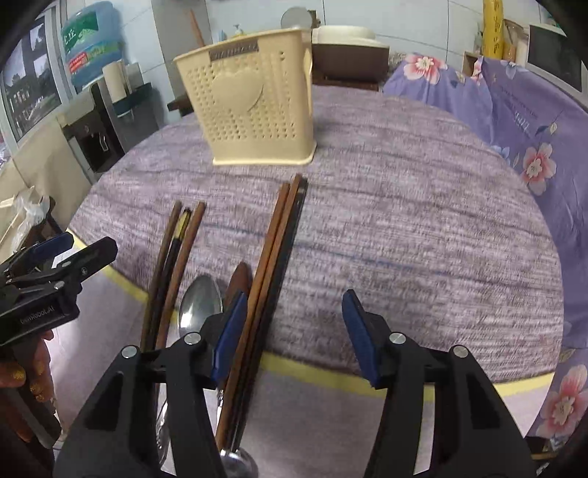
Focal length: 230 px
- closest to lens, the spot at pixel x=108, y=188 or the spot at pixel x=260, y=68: The spot at pixel x=260, y=68.
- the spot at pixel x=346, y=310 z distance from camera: 110 millimetres.
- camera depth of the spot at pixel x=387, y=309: 138 millimetres.
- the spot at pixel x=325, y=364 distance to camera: 121 millimetres.
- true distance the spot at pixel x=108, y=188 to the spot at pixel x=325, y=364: 433 millimetres.
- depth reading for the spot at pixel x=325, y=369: 119 millimetres.
